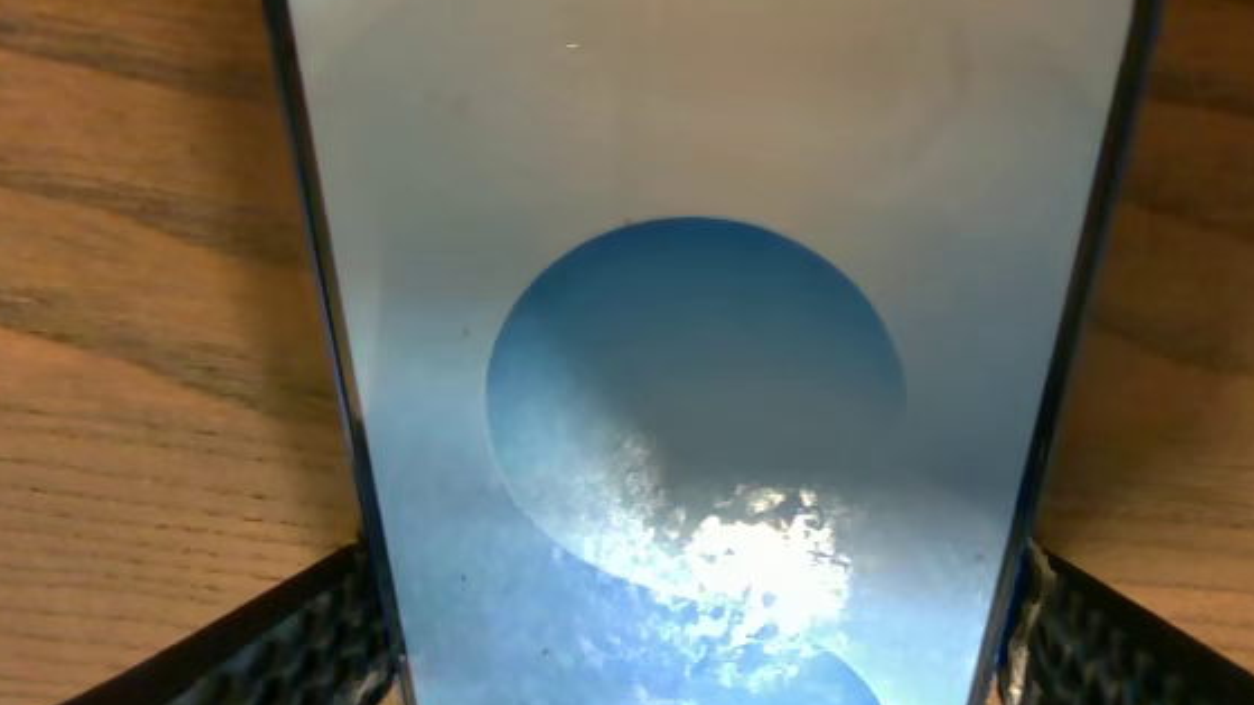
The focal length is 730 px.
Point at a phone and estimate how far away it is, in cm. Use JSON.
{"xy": [708, 160], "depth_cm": 6.7}
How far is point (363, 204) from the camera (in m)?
0.069
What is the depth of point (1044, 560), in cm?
8.9
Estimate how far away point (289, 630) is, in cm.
7.7
